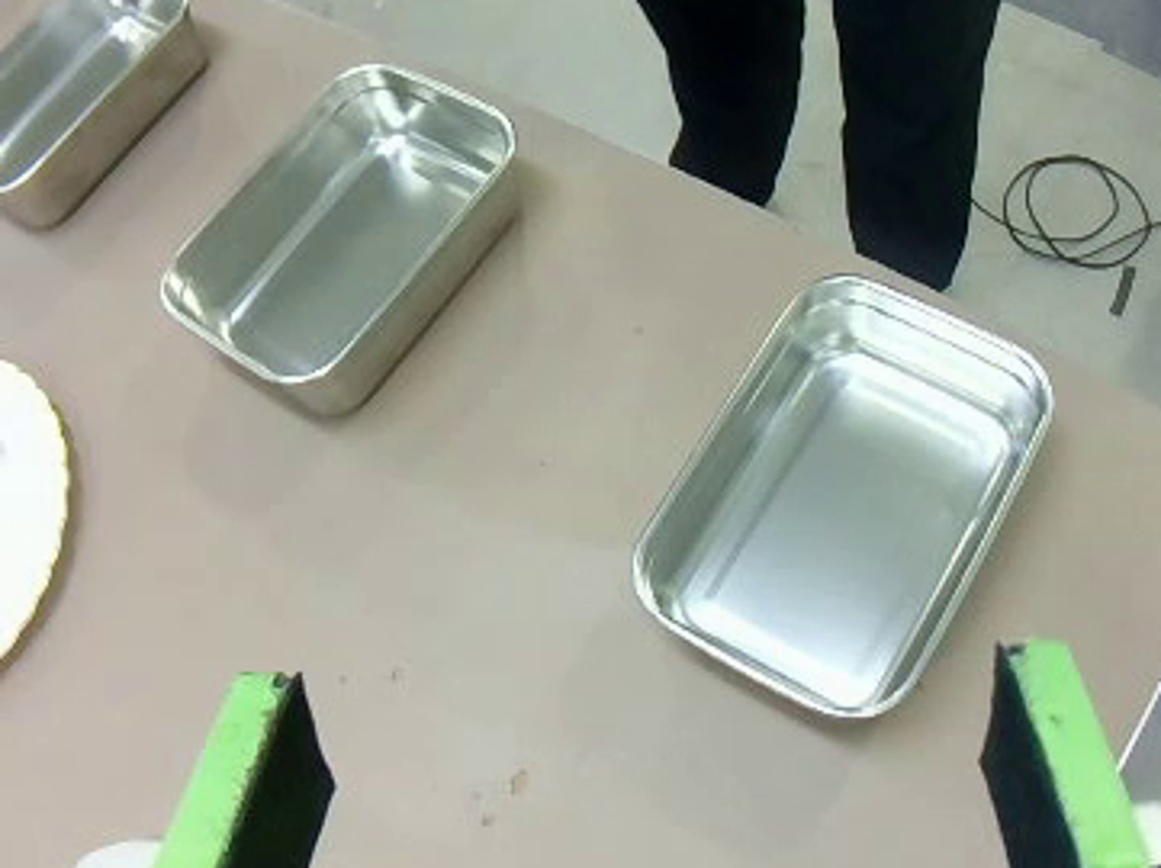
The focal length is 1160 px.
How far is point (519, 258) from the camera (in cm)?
61.2
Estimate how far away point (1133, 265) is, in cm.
154.9
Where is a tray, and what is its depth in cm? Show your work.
Position in the image: (815, 551)
Endpoints: (714, 425), (980, 562)
Apparent size = √((980 − 714)² + (562 − 425)²) = 299 px
True size ≈ 13.4 cm
Distance = focal length × true size ÷ apparent size = 1160 × 13.4 ÷ 299 = 52.0 cm
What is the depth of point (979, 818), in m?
0.461
